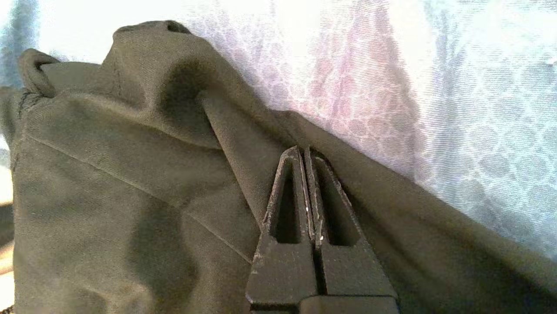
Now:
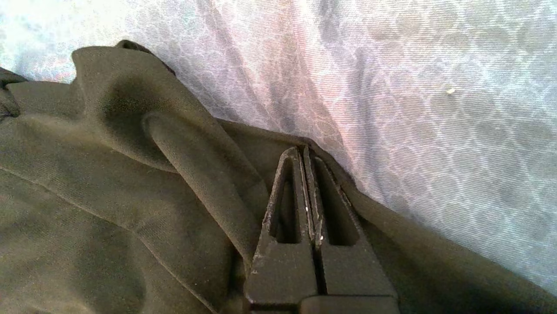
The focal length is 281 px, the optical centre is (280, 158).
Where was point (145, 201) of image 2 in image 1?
[200, 179]
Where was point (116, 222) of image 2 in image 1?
[168, 201]
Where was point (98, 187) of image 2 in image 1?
[150, 164]
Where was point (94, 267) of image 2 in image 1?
[148, 245]
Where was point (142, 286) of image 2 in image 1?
[197, 266]
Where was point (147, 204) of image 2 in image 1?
[202, 182]
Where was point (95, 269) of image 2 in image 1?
[149, 247]
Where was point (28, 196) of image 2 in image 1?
[76, 173]
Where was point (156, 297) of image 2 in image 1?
[214, 276]
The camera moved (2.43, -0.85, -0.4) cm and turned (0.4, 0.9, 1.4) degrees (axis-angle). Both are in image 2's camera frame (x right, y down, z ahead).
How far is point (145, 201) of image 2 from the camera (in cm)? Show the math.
Same point in image 1: (200, 179)
Lens distortion: small
Without the rotation = (200, 179) rotated by (-0.4, -0.9, -1.4) degrees = (196, 183)
Parallax in x = 196 - 145 = 51 px
Pixels from centre = 196 - 280 = -84 px
Depth = (focal length * move right - pixels from centre * move ahead) / parallax = (281 * 2.43 - (-84) * (-0.4)) / 51 = (682.83 - 33.6) / 51 = 649.23 / 51 = 12.7 cm
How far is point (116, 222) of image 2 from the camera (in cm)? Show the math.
Same point in image 1: (168, 201)
Lens distortion: small
Without the rotation = (168, 201) rotated by (-0.4, -0.9, -1.4) degrees = (164, 206)
Parallax in x = 164 - 116 = 48 px
Pixels from centre = 164 - 280 = -116 px
Depth = (focal length * move right - pixels from centre * move ahead) / parallax = (281 * 2.43 - (-116) * (-0.4)) / 48 = (682.83 - 46.4) / 48 = 636.43 / 48 = 13.3 cm
